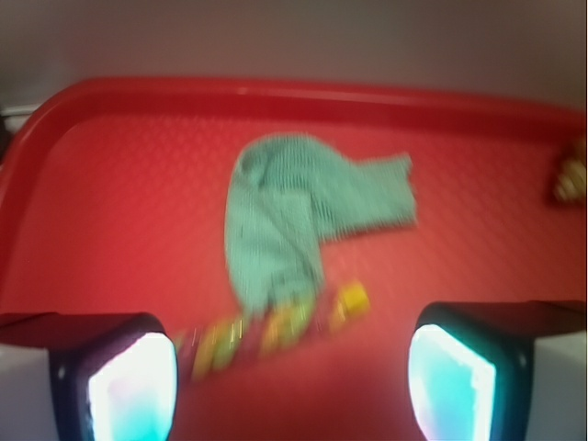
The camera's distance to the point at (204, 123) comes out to 18.3 cm.
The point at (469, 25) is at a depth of 13.2 cm.
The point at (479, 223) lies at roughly 15.5 cm from the camera.
